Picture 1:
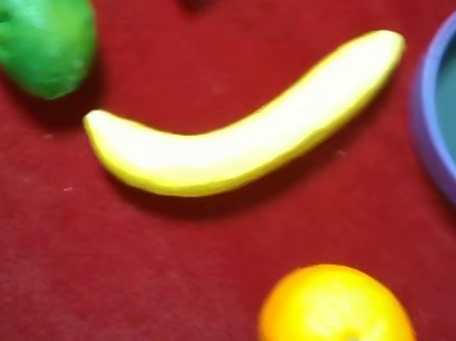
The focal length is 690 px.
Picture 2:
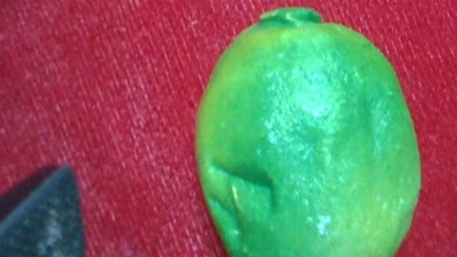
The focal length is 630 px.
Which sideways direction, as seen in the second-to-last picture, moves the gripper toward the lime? left
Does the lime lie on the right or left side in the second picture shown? right
